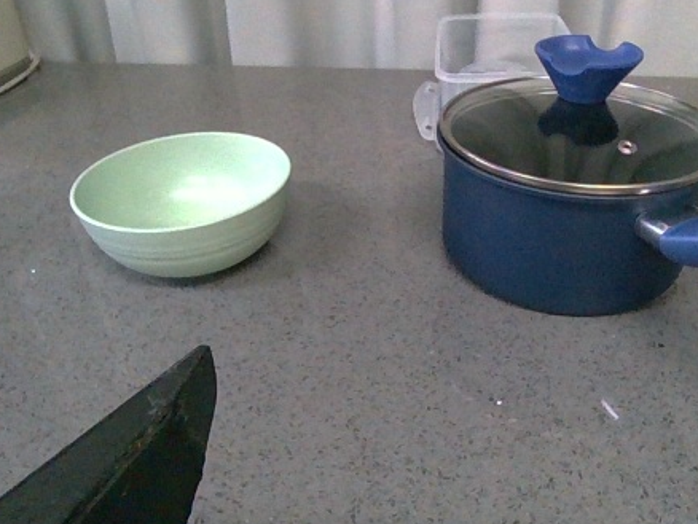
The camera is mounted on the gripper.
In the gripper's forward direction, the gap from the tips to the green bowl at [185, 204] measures 32.5 cm.
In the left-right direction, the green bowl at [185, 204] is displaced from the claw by 17.2 cm to the left.
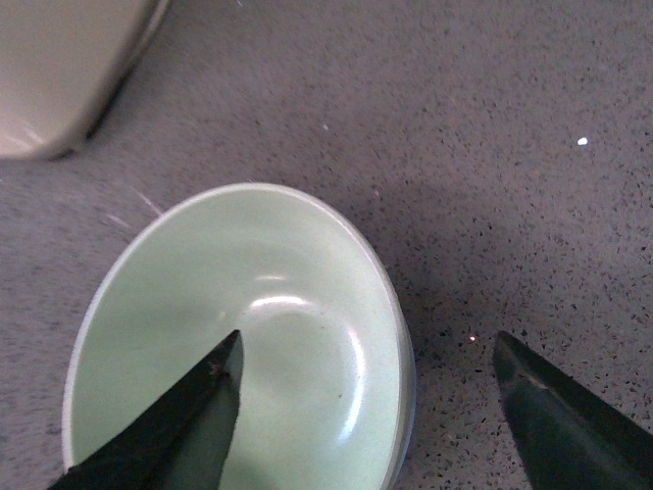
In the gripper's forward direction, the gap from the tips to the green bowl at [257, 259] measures 8.3 cm.
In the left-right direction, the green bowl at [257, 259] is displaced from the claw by 4.0 cm to the left.
